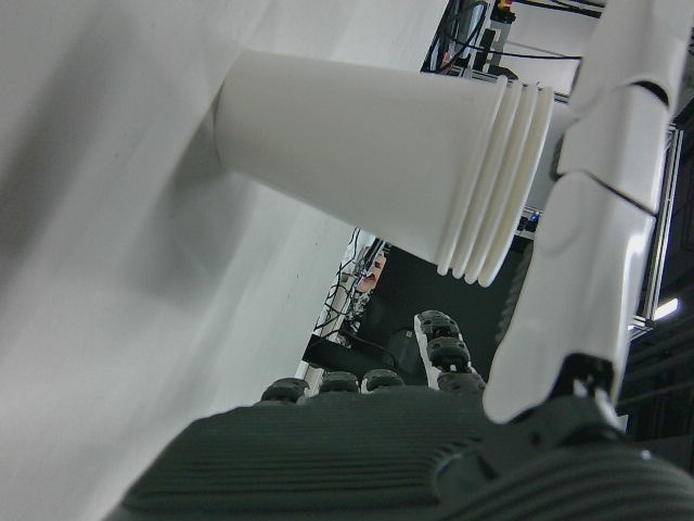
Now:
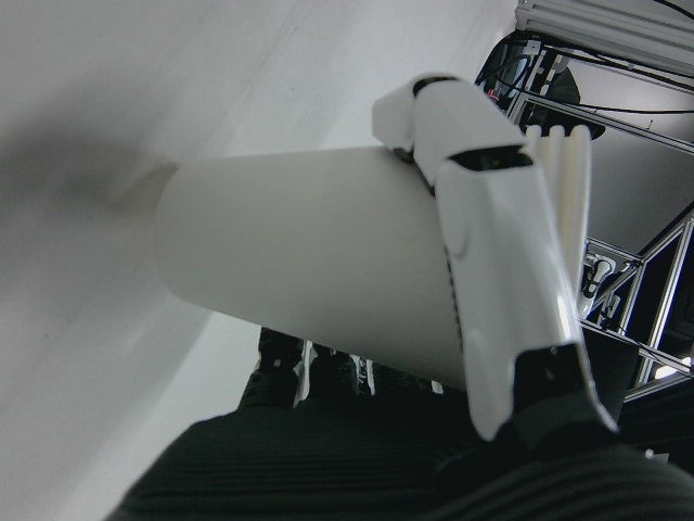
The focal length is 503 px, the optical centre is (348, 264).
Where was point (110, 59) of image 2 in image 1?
out of view
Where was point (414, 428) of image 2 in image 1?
on the gripper
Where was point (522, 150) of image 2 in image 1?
on the gripper
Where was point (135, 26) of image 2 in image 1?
out of view
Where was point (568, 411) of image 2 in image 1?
on the gripper
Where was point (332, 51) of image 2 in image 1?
out of view
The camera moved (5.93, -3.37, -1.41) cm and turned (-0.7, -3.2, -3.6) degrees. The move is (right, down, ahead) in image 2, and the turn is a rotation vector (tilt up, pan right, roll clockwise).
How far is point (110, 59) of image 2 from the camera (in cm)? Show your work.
Same point in image 1: out of view, so can't triangulate
Depth by eye ≈ 16.3 cm
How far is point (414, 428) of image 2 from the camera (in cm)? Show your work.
Same point in image 1: it moves with the camera, so can't triangulate
Depth by eye ≈ 9.2 cm
